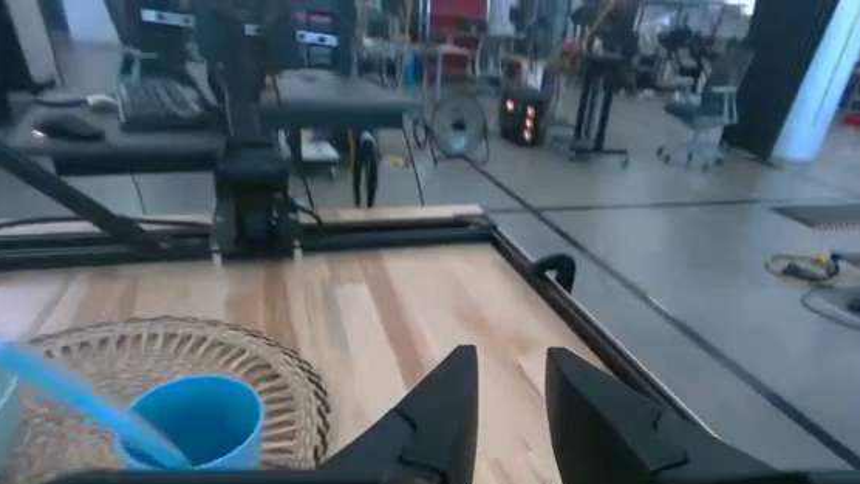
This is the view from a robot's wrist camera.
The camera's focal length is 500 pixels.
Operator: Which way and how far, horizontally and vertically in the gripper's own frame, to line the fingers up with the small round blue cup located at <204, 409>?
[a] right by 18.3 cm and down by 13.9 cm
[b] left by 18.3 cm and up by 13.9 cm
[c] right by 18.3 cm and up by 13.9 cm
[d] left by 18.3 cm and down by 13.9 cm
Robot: d
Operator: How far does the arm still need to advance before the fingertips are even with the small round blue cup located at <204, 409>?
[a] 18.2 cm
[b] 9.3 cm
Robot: a
